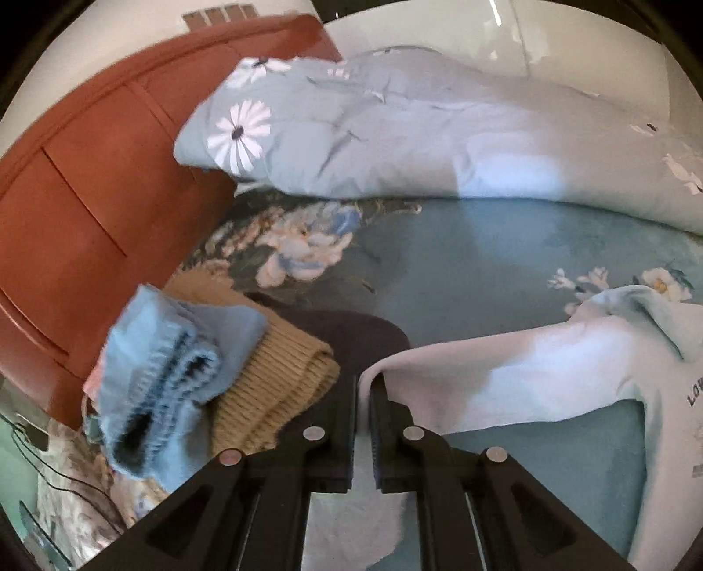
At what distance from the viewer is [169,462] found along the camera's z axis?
107 millimetres

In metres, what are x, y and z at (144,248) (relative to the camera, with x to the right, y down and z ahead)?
(-0.479, -0.133, 0.463)

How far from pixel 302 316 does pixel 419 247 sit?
6.72 inches

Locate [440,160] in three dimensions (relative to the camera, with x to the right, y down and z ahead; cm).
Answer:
(12.7, -22.0, 34.9)

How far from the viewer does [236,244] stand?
49.0 cm

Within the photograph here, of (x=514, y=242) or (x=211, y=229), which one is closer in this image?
(x=514, y=242)

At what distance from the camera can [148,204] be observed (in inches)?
17.48

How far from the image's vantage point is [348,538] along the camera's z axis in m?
0.156

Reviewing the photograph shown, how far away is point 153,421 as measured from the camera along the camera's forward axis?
0.110 metres

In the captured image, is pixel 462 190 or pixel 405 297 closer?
pixel 405 297

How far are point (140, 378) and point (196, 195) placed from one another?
60.8 cm

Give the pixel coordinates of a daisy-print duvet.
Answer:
(352, 132)

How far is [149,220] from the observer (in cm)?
45.8

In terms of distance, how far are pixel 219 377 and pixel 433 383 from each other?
12.2 cm

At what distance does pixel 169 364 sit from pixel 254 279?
0.960 feet

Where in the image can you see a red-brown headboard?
(88, 176)

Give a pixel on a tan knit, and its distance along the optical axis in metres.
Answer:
(281, 378), 0.164 metres

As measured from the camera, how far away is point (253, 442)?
0.136 metres

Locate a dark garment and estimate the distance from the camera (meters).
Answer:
[352, 338], 0.218 meters

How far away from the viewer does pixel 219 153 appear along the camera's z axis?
1.316 ft
